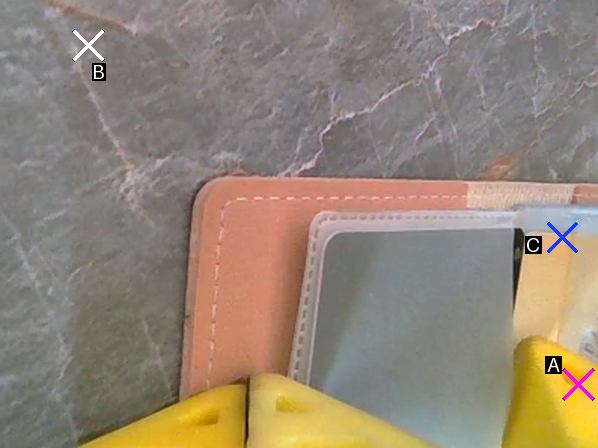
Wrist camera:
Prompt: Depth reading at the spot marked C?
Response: 14.3 cm

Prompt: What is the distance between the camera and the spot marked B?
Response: 7.1 cm

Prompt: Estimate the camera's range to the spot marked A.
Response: 11.9 cm

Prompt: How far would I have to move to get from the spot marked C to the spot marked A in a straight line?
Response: 3.8 cm

